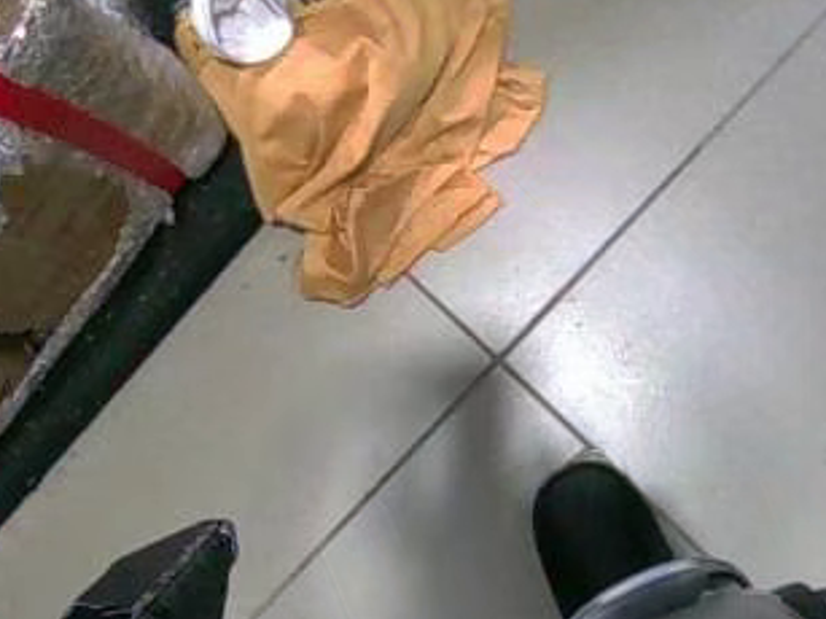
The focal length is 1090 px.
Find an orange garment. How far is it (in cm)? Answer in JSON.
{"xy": [367, 127], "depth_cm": 57.5}
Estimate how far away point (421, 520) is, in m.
0.644
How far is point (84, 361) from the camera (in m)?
0.617
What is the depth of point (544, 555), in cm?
62.8
